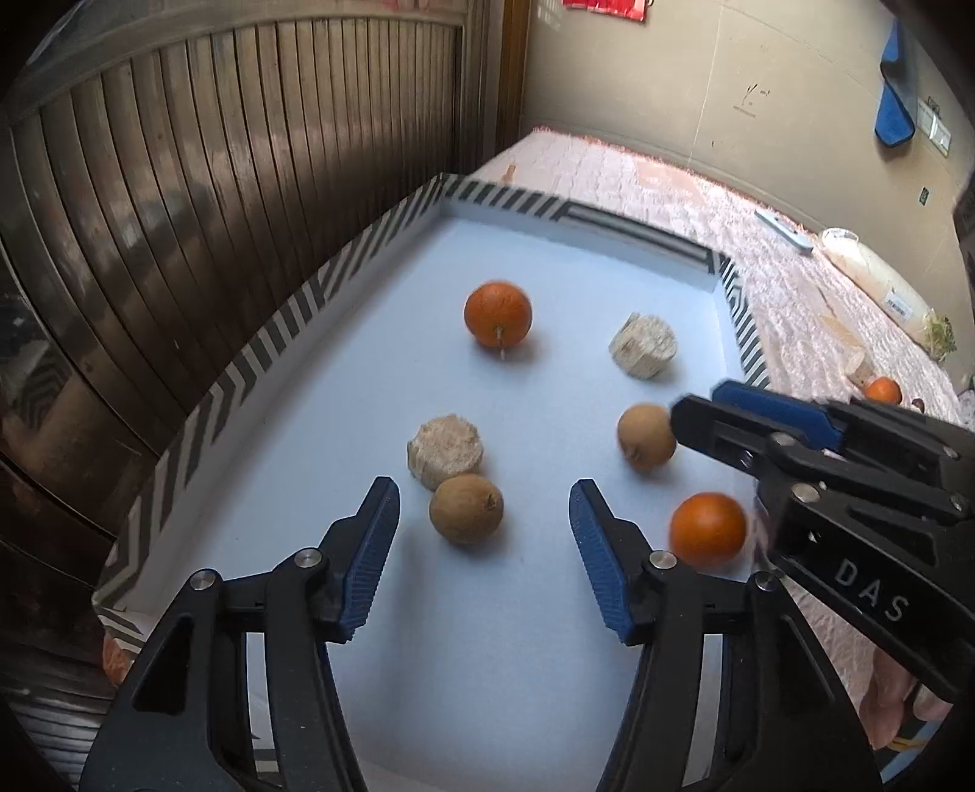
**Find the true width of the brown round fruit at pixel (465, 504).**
0.024 metres

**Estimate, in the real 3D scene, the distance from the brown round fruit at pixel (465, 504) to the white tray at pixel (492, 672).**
0.061 metres

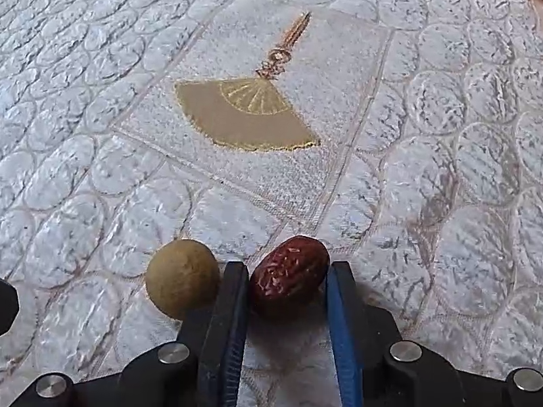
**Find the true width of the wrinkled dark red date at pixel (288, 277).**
0.019 metres

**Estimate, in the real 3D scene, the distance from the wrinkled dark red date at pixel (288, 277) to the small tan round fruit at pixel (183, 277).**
0.031 metres

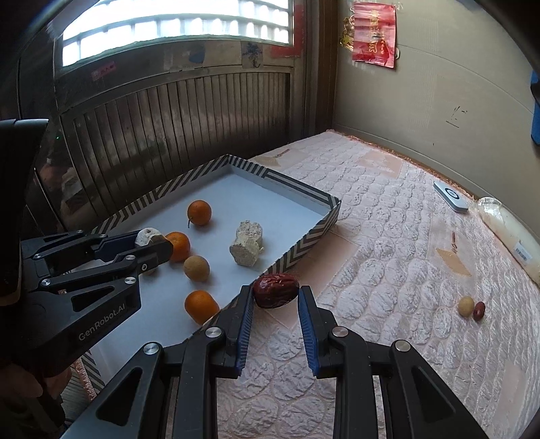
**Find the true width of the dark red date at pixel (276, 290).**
0.026 metres

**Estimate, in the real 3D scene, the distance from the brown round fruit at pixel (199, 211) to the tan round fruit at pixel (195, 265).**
0.081 metres

